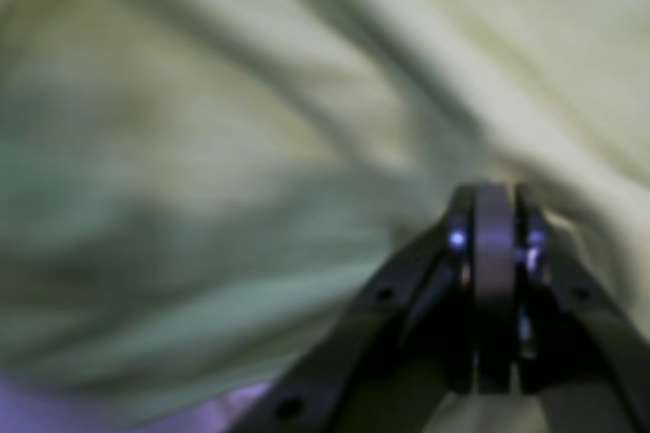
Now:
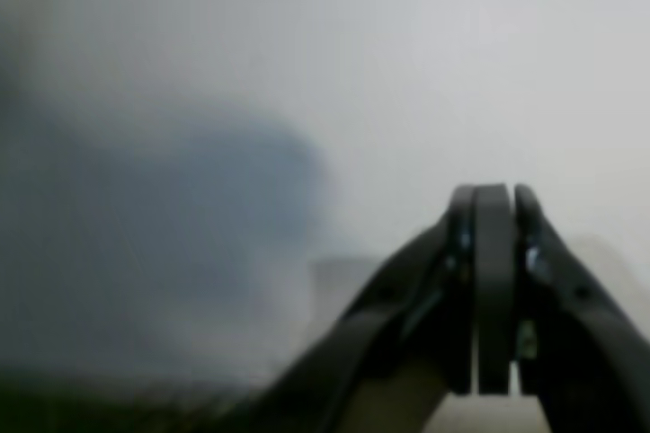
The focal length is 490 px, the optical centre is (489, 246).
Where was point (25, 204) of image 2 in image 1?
out of view
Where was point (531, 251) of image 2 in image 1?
on the gripper
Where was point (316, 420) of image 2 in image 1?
on the gripper
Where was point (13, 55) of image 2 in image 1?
out of view
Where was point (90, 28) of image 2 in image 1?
out of view
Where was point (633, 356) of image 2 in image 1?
on the gripper
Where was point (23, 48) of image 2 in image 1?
out of view
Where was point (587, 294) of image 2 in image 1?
on the gripper
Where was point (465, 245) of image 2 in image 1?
on the gripper
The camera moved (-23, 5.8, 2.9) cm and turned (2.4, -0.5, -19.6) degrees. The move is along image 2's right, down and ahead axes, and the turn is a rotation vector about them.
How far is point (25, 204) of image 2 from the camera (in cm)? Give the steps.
Same point in image 1: out of view, so can't triangulate
Depth by eye ≈ 22.9 cm
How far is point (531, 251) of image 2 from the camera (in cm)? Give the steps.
Same point in image 1: it moves with the camera, so can't triangulate
Depth by eye ≈ 9.8 cm
